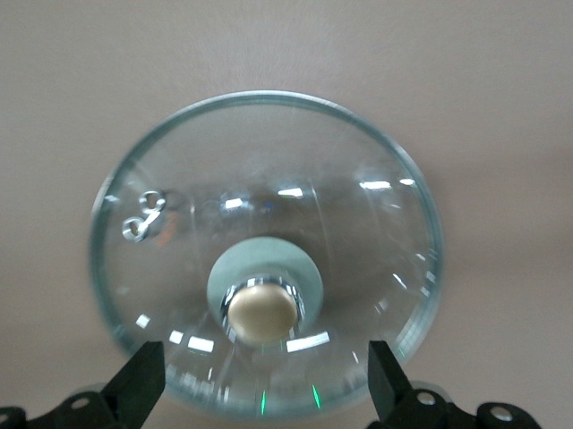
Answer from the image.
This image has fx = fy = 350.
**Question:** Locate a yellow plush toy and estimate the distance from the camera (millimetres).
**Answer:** I can't tell, because I don't see any yellow plush toy.

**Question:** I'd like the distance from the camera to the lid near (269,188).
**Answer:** roughly 223 mm

